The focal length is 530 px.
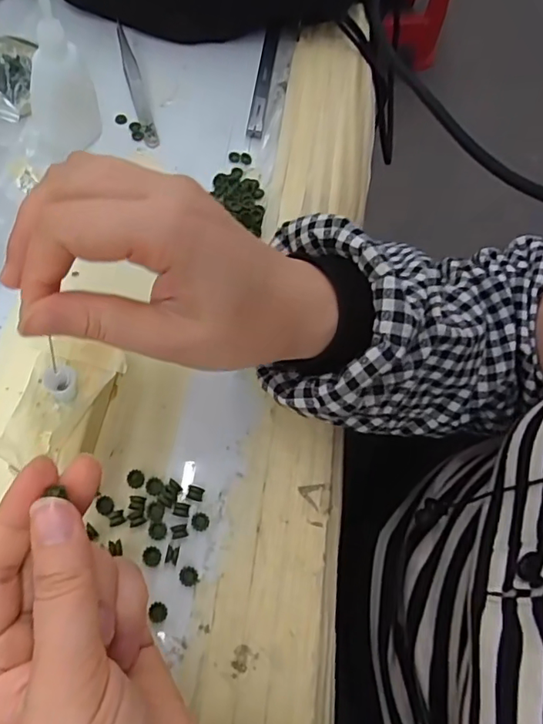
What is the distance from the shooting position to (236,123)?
1.222 feet

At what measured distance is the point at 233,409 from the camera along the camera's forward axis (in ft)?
0.937

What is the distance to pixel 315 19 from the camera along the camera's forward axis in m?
0.428

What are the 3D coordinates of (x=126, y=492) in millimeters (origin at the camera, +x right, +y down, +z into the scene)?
(-74, 65, 259)

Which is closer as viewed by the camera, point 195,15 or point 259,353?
point 259,353

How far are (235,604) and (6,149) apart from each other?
12.51 inches

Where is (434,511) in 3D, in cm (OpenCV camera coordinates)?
(9.5, 9.1, 34.4)

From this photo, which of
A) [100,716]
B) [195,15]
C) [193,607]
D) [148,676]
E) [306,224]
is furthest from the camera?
[195,15]

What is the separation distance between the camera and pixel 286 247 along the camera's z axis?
0.925ft

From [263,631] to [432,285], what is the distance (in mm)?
188

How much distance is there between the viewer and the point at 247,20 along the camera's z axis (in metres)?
0.406

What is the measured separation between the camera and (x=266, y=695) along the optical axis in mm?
236

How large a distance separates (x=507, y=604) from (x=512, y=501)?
0.046 meters

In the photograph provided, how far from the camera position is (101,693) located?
0.150 metres

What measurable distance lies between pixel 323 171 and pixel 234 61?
129 millimetres

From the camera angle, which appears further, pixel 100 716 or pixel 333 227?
pixel 333 227

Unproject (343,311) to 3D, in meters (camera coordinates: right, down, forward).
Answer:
(0.032, -0.025, 0.263)

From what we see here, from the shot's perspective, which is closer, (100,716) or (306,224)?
(100,716)

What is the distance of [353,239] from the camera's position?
9.80 inches

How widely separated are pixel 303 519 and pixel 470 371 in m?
0.120

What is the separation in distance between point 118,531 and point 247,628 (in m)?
0.074

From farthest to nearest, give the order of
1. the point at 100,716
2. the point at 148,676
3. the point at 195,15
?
the point at 195,15 → the point at 148,676 → the point at 100,716

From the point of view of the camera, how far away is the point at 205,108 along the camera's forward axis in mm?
378
